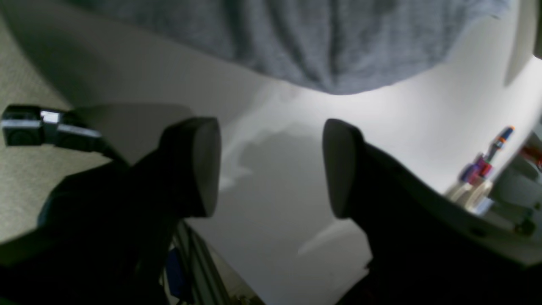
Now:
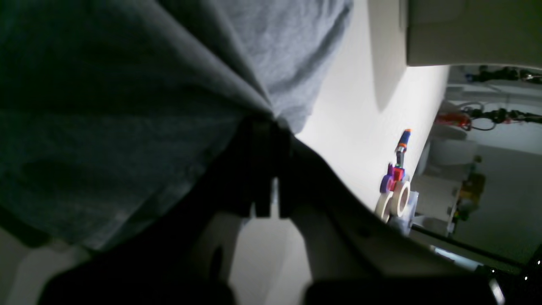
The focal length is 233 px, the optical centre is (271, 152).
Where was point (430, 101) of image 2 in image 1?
[540, 113]
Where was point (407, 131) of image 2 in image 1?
[511, 128]
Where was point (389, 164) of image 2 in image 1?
[481, 155]
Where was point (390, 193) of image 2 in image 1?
[467, 185]
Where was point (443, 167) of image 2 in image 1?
[503, 202]
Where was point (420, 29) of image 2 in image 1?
out of view
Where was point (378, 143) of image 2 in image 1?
[486, 124]
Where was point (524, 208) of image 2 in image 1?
out of view
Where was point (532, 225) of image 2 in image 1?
out of view
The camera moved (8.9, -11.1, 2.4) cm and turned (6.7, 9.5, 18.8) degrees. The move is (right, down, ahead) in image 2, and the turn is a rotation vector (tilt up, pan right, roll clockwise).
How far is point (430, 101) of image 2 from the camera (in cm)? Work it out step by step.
Match in image 1: (540, 113)
Lens distortion: too large to triangulate
Depth ≈ 104.6 cm
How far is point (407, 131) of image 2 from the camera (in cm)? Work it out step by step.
Match in image 1: (511, 128)
Lens distortion: small
Without the rotation = (511, 128) rotated by (-6.7, -9.5, -18.8) degrees = (427, 97)
Shift in y = 97 - 131 = -34 px
Pixels from centre = 97 - 152 = -55 px
Depth = (focal length * move down - pixels from centre * move ahead) / shift = (233 * (-11.1) - (-55) * 2.4) / (-34) = (-2586.3 - (-132)) / (-34) = -2454.3 / (-34) = 72.2 cm
